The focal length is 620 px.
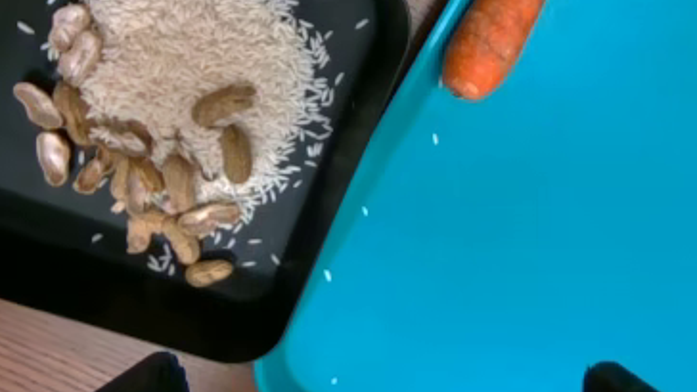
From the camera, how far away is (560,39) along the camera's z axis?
0.275 m

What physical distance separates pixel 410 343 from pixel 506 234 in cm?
7.9

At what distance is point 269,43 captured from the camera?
0.885 feet

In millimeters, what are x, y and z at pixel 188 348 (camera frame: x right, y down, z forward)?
(-71, 68, 287)

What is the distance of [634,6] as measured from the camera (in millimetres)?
270

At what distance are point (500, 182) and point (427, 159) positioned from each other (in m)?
0.038

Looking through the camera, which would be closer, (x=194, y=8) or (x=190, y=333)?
(x=194, y=8)

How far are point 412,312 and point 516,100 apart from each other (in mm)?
122

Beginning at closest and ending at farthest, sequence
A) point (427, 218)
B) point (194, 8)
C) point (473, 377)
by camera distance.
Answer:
1. point (194, 8)
2. point (427, 218)
3. point (473, 377)

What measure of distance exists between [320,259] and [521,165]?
0.109m

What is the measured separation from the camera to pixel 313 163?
0.292 m

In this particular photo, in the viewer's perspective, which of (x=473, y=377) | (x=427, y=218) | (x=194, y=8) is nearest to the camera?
(x=194, y=8)

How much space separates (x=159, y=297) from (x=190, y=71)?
0.111 metres

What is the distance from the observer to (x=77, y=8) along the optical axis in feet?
0.858

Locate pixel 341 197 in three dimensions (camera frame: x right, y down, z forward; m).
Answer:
(-0.003, 0.001, 0.283)

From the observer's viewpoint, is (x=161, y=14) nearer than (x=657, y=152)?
Yes

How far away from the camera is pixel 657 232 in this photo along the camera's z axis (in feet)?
1.026

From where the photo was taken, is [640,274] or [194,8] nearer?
[194,8]

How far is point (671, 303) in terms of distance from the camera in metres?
0.329

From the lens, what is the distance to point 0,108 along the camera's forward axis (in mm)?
280

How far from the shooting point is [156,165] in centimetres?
28.6

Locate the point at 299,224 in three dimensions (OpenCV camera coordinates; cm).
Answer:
(-2.3, 1.4, 30.4)

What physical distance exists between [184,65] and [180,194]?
0.189ft
